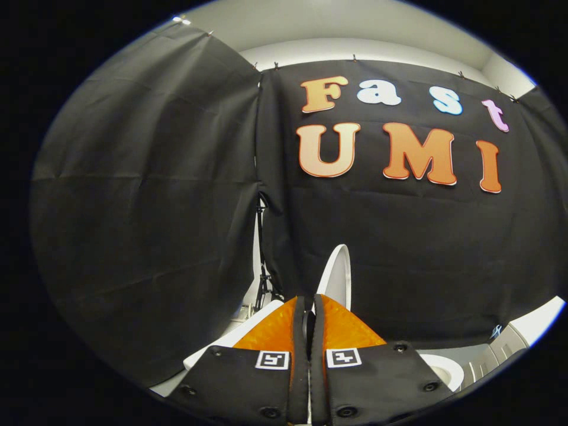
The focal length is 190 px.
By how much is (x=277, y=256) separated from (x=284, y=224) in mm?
254

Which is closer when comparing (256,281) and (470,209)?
(470,209)

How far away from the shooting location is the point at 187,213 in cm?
72.1

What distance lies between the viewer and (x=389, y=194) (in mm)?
841

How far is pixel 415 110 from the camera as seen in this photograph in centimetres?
72.7

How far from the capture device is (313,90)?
3.230ft

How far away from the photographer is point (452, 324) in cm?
67.2

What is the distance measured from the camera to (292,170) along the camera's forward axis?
110.0 cm

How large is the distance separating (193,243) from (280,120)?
3.146ft

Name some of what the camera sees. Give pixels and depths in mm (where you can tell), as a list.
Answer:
- white toilet lid [339, 269]
- thin black stand [262, 278]: 1242 mm

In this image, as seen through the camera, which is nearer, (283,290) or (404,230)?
(404,230)

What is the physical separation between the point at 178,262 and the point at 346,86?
4.492ft

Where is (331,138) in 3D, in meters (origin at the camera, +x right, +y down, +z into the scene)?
(0.244, -0.466, 0.951)

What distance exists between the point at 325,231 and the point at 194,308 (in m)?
0.805

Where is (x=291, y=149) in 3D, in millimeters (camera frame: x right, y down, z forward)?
(35, -428, 1083)

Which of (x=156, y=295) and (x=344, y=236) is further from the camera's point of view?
(x=344, y=236)

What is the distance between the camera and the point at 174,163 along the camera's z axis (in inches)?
25.68

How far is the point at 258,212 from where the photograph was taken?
117.7 cm
